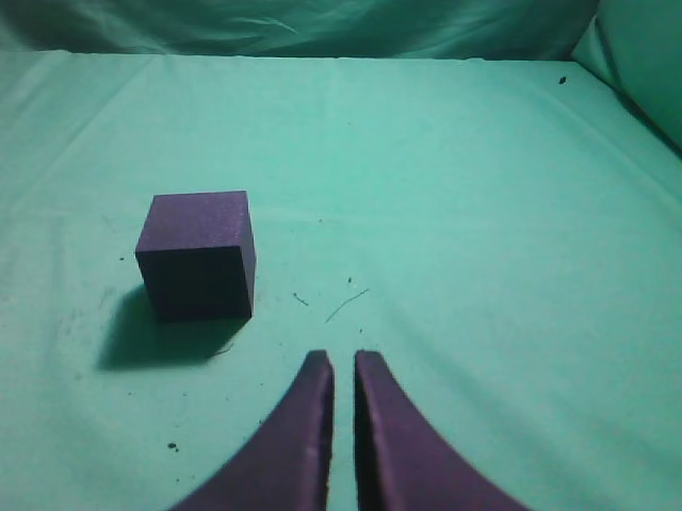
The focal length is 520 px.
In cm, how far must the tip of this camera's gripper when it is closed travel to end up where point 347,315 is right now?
19.5

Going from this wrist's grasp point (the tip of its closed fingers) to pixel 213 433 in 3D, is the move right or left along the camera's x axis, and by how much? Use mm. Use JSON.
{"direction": "left", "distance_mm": 61}

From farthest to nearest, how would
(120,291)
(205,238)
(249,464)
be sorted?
(120,291)
(205,238)
(249,464)

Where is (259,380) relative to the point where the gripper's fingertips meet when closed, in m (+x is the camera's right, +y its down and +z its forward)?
(-0.043, 0.051, 0.156)

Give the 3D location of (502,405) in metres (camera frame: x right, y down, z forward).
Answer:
(0.080, 0.085, 0.264)

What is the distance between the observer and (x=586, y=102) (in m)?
0.56

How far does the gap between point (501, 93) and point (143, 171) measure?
383 millimetres

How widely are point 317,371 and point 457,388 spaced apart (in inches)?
7.50

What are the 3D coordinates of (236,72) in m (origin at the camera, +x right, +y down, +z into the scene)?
(-0.130, -0.198, 0.635)

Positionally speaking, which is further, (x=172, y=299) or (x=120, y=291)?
(x=120, y=291)

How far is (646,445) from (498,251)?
149 mm

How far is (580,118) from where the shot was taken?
1.728 ft

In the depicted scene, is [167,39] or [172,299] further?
[167,39]

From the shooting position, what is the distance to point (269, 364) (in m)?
0.29

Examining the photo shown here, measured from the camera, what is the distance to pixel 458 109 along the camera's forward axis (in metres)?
0.55

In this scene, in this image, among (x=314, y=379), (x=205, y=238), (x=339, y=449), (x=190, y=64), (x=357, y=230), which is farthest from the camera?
(x=190, y=64)

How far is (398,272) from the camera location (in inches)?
13.60

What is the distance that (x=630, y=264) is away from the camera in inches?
13.74

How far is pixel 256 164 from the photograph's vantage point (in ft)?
1.51

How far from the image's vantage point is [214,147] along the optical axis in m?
0.48

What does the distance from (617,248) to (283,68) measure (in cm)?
43.9

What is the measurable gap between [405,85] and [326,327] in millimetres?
376

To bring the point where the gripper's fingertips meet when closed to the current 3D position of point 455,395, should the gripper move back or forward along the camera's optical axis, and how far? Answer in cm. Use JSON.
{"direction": "forward", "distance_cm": 14.8}

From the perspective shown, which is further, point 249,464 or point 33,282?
point 33,282

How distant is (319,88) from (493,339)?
388 millimetres

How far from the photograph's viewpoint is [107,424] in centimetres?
25.8

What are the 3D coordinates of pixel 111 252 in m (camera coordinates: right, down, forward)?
(-0.160, 0.011, 0.363)
